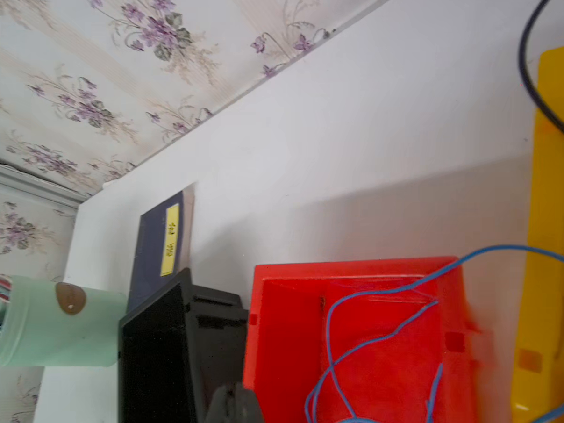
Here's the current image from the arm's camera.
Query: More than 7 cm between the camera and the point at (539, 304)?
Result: Yes.
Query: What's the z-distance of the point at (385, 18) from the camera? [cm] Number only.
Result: 32.4
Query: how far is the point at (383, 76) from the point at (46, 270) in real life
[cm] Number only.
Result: 76.9
